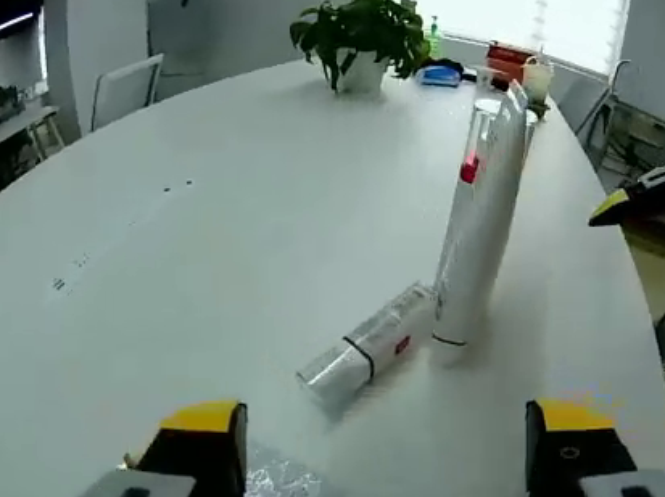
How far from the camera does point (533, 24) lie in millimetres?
1582

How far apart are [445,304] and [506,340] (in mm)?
97

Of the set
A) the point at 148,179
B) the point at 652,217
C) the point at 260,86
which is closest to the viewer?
the point at 652,217

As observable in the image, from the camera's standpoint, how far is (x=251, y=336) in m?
0.25

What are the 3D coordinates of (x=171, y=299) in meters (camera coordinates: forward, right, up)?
(0.281, -0.147, -0.045)

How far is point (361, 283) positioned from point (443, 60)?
3.875ft

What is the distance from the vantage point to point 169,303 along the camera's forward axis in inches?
10.94

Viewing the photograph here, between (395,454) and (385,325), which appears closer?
(395,454)

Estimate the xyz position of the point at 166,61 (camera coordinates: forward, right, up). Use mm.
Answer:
(2828, -1789, 1882)

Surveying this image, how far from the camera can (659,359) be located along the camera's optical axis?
0.20 m

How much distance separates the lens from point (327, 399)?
20.5cm

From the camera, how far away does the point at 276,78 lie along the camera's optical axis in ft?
3.51

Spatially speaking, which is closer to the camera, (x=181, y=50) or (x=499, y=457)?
(x=499, y=457)

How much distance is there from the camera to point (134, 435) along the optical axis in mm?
181

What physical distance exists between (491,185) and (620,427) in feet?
0.72

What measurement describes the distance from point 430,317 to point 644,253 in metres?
2.32

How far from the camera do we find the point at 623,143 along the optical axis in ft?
4.85

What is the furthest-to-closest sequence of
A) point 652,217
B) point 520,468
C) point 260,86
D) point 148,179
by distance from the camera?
point 260,86
point 148,179
point 652,217
point 520,468

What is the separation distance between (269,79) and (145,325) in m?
1.03

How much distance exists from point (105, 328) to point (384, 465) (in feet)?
0.84

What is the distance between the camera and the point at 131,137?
65.5 cm

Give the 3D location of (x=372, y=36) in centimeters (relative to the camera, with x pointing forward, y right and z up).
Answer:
(70.9, 7.8, 51.7)

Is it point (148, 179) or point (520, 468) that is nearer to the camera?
point (520, 468)
